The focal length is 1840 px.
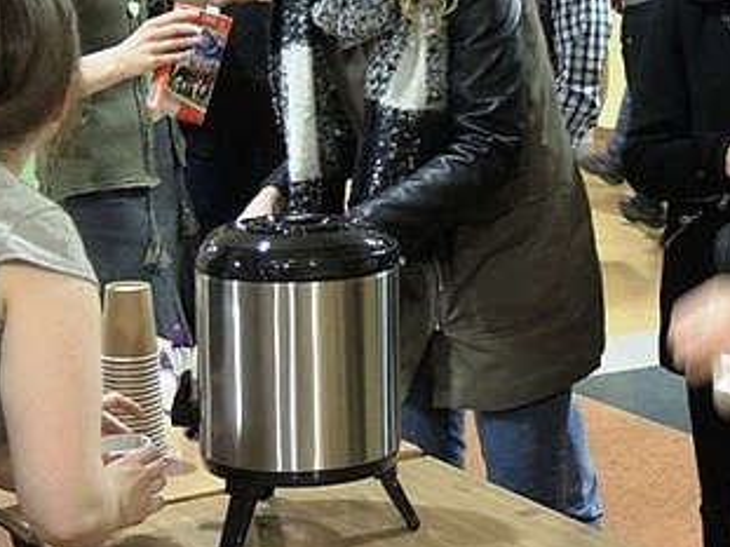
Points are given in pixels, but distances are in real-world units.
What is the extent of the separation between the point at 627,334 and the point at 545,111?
3.25 m

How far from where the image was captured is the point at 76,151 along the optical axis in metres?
3.20

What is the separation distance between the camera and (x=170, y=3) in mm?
3141

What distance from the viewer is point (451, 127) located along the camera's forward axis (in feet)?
7.71

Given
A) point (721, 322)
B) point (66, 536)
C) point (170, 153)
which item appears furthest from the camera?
point (170, 153)

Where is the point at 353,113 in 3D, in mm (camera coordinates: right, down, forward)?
(-16, -215, 2475)

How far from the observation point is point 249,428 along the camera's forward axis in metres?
1.84

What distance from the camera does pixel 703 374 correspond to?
5.17ft

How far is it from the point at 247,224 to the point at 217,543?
1.06 ft

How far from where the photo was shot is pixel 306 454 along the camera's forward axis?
183 cm

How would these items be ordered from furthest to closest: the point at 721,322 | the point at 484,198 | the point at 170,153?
the point at 170,153, the point at 484,198, the point at 721,322

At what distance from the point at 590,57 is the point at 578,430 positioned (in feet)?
2.57

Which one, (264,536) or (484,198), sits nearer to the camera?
(264,536)

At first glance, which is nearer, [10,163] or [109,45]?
[10,163]

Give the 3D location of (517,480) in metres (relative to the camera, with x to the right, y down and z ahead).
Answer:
(0.21, 0.28, 2.50)

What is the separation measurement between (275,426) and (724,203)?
1030 millimetres

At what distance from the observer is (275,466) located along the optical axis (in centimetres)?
183

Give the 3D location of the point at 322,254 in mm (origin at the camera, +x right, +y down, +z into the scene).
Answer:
(-41, -19, 1803)

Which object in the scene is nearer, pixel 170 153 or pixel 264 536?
pixel 264 536

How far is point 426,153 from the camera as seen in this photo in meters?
2.34

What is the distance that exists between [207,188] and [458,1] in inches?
63.9

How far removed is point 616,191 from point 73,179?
17.4ft

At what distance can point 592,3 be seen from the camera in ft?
11.6
